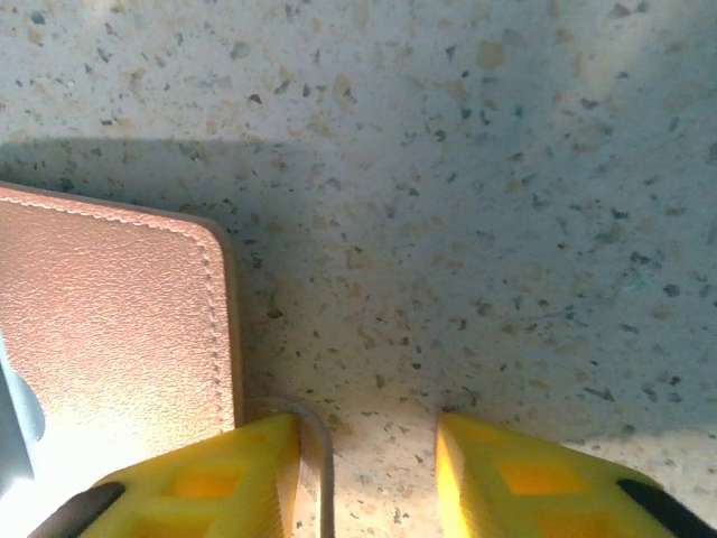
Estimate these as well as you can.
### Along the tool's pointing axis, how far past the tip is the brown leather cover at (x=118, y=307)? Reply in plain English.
Around 0.6 in forward.

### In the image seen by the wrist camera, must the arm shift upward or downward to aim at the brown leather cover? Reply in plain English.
Up, toward the brown leather cover.

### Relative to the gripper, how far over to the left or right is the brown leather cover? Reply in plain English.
From here, 2.2 in left.

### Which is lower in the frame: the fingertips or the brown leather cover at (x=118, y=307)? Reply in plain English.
In the frame, the fingertips appear lower than the brown leather cover at (x=118, y=307).

